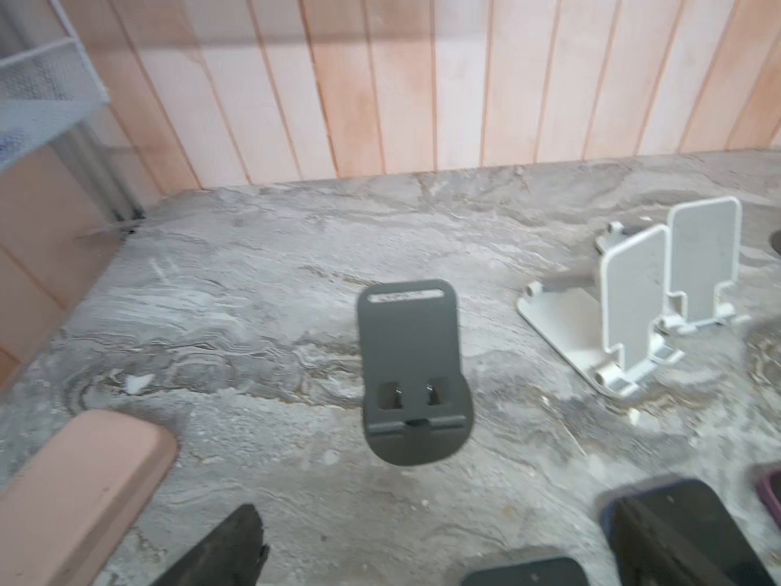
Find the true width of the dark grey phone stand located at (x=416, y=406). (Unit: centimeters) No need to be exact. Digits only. 6
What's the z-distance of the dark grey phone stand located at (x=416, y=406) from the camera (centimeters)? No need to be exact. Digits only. 20
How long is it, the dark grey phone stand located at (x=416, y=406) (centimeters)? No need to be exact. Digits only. 12
